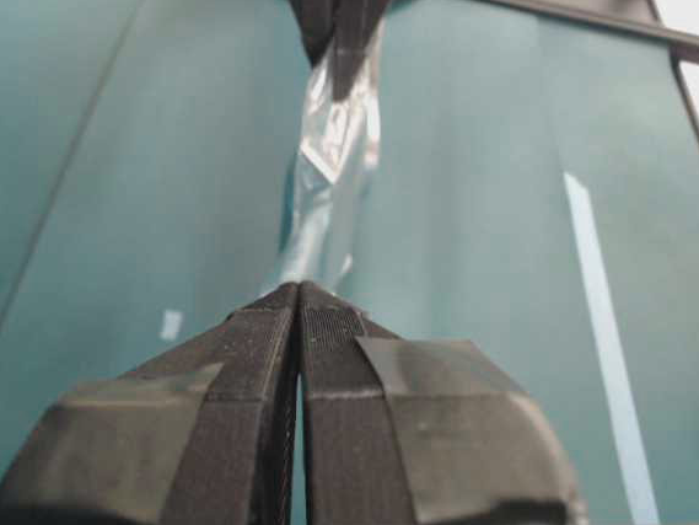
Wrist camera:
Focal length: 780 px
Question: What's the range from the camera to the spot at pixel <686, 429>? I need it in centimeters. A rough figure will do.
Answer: approx. 42 cm

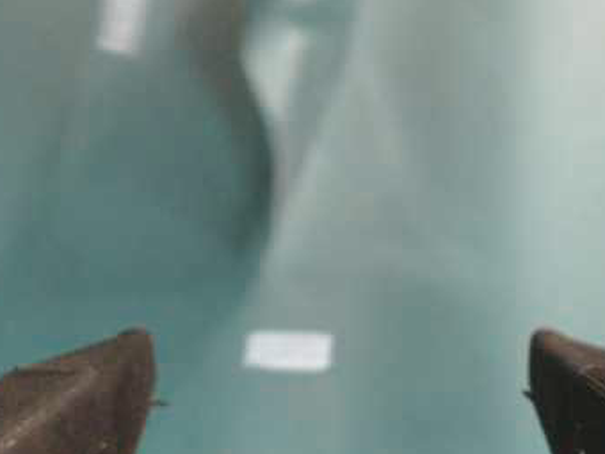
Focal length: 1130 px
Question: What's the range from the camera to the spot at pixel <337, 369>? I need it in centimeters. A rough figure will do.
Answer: approx. 25 cm

